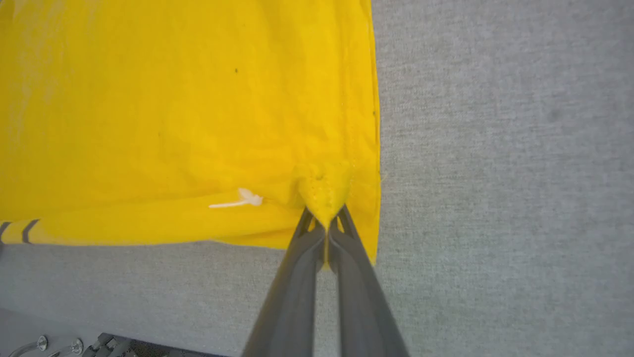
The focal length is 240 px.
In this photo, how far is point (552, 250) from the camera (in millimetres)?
101

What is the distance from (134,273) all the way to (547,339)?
0.244m

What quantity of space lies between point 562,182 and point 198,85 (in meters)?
0.193

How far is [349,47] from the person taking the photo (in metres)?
0.124

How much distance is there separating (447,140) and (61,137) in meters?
0.270

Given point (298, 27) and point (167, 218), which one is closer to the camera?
point (298, 27)

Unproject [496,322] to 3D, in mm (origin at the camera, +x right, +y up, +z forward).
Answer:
(81, -66, 106)

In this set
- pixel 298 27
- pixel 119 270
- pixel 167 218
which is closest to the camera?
pixel 298 27

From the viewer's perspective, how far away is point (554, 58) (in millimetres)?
105

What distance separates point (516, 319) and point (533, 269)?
24 mm

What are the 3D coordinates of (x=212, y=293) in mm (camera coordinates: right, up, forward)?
(-66, -74, 154)

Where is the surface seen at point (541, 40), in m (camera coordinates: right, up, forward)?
(0.103, 0.062, 0.107)

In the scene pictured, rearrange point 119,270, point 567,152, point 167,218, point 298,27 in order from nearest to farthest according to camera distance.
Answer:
point 567,152 < point 298,27 < point 167,218 < point 119,270

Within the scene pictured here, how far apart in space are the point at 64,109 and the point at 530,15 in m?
0.307

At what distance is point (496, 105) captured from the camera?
4.31 inches

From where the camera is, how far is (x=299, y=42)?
12.9cm

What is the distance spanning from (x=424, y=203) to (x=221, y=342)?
152mm

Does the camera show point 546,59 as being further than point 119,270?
No

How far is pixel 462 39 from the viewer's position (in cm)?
11.5

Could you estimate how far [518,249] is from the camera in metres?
0.104

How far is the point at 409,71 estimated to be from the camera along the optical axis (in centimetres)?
12.0

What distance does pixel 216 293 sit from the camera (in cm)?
15.3
